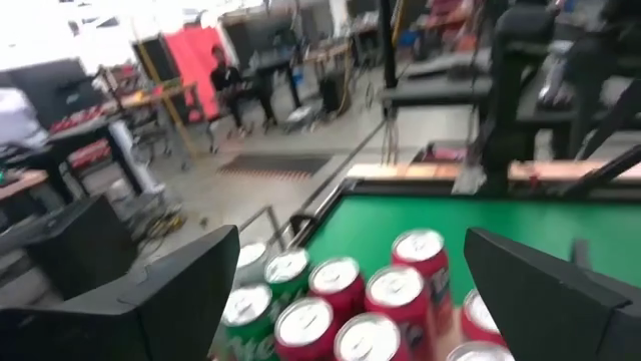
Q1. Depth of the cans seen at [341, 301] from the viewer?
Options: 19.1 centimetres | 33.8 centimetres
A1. 33.8 centimetres

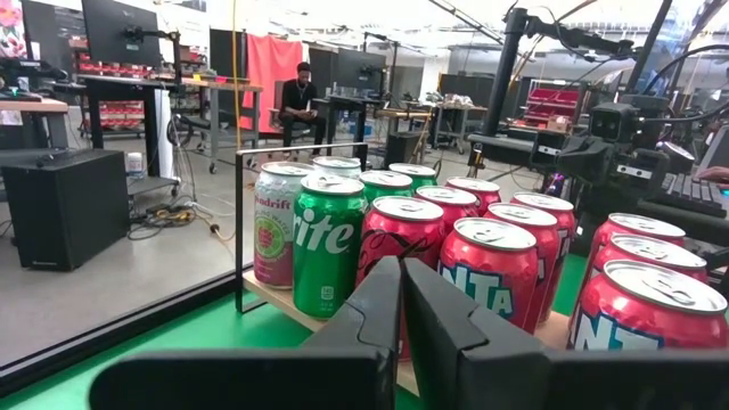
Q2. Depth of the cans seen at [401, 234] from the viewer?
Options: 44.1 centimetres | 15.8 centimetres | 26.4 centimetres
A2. 26.4 centimetres

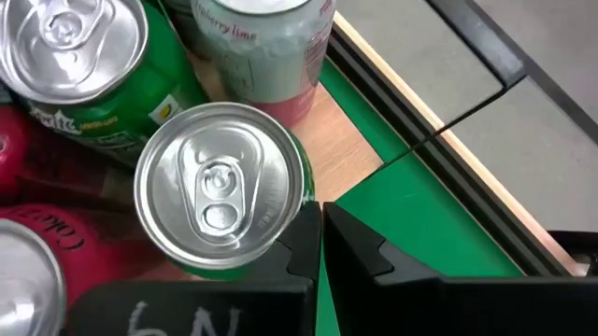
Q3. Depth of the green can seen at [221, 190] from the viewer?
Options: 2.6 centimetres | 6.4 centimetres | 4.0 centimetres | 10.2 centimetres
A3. 10.2 centimetres

